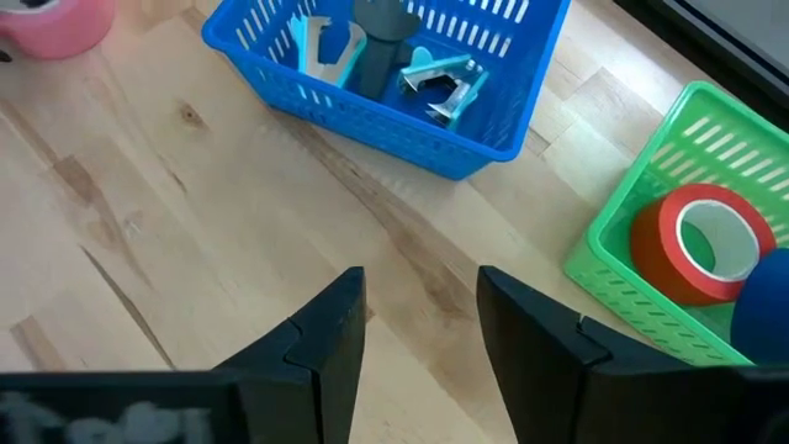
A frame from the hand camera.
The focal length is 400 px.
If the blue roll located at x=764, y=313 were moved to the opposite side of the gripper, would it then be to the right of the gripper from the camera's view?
no
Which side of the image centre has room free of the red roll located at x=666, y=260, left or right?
left
